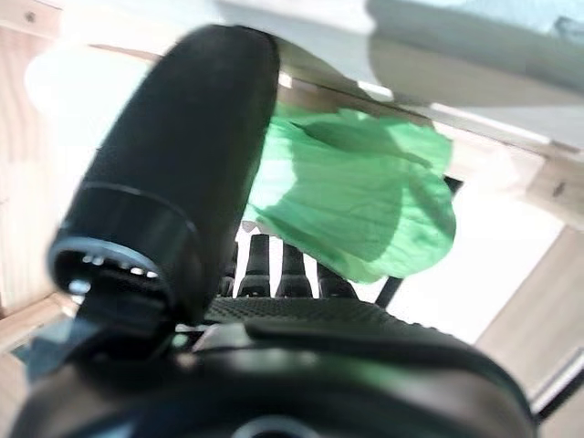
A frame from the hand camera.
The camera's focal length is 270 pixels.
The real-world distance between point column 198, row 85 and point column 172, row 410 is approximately 7.0 centimetres.
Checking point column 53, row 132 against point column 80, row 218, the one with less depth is point column 80, row 218.
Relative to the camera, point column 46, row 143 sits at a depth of 29.4 centimetres.
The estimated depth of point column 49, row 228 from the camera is 33.7 centimetres.
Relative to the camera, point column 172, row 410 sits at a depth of 4.0 centimetres.
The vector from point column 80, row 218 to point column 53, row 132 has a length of 32.3 centimetres.
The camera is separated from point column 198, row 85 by 7.1 centimetres.
